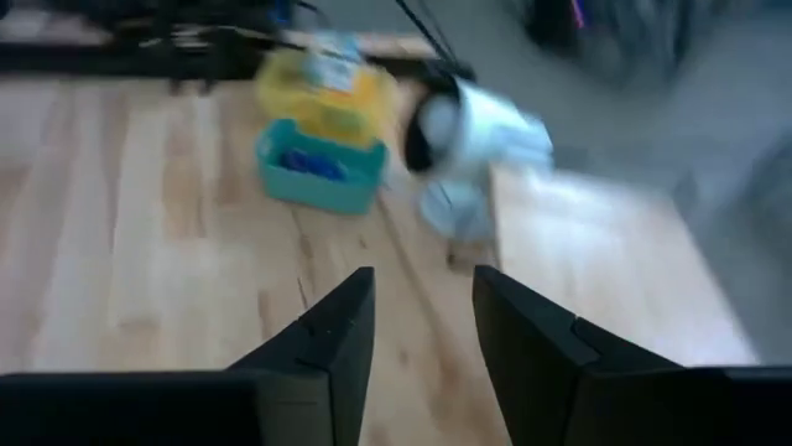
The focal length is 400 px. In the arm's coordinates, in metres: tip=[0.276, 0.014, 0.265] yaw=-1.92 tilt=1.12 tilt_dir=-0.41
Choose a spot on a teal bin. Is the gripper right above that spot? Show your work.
Teal bin: at (344, 197)
Going straight down, the gripper lands: below the picture
Offset right in the picture ~ -0.041 m
Offset up in the picture ~ 0.293 m
Picture right, in the arm's axes = (cos(yaw), sin(yaw)) = (cos(-1.92), sin(-1.92)) = (-0.342, -0.940)
Picture up, in the arm's axes = (-sin(yaw), cos(yaw)) = (0.940, -0.342)
Move = offset right * picture right + offset up * picture up = -0.041 * (-0.342, -0.940) + 0.293 * (0.940, -0.342) = (0.289, -0.062) m
Goal = tip + move = (0.276, 0.014) + (0.289, -0.062) = (0.565, -0.048) m
Distance to move = sqrt(0.289**2 + (-0.062)**2) = 0.296 m
Lined up (within 0.02 m)? 0.296 >= 0.02, so no
